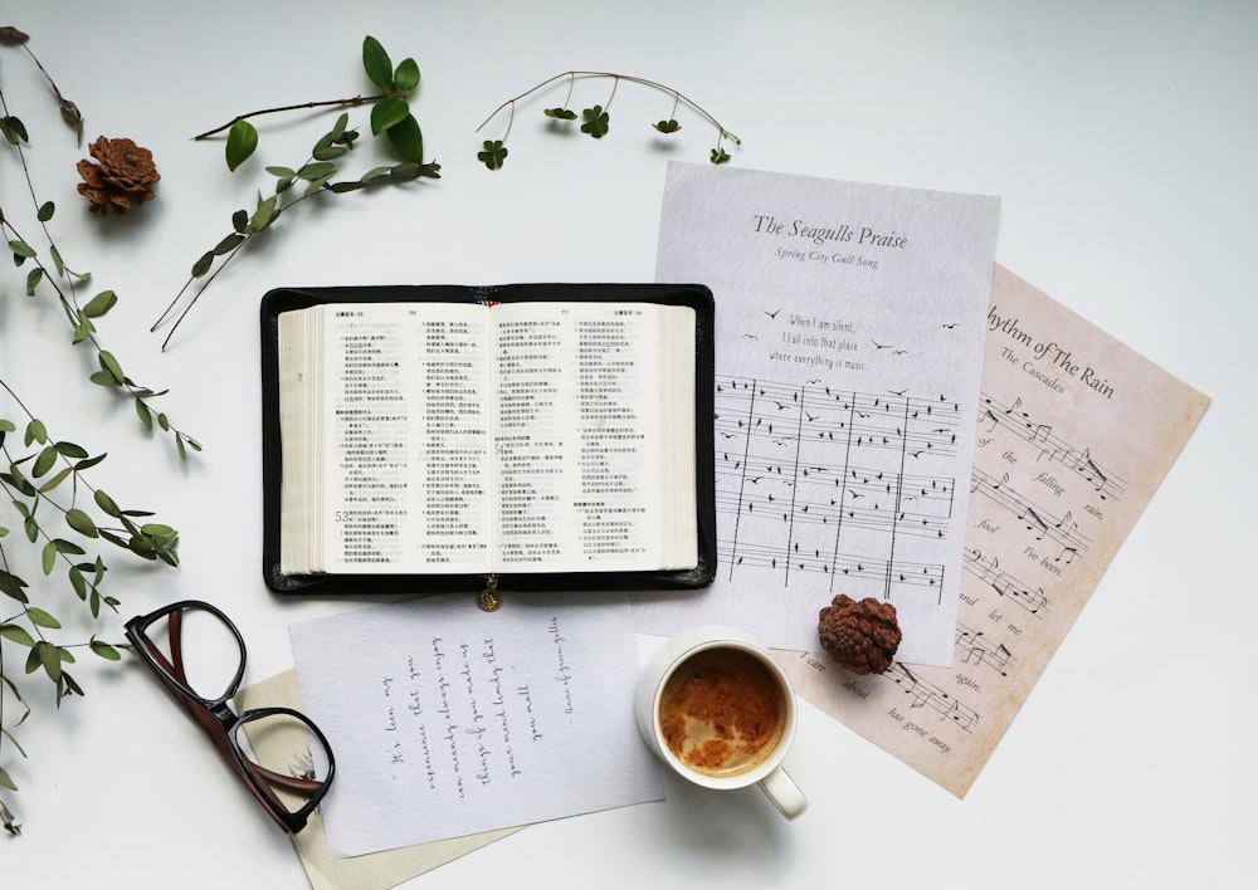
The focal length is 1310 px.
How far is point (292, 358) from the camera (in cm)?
73.9
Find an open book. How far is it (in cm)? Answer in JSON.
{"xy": [486, 436], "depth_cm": 73.8}
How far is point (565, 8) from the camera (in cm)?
76.0
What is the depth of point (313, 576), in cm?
73.8
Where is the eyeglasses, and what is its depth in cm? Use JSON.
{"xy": [219, 715], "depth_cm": 72.6}
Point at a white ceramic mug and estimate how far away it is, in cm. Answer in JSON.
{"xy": [762, 763], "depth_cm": 71.4}
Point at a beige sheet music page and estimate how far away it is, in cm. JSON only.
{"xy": [1024, 531], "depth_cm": 77.8}
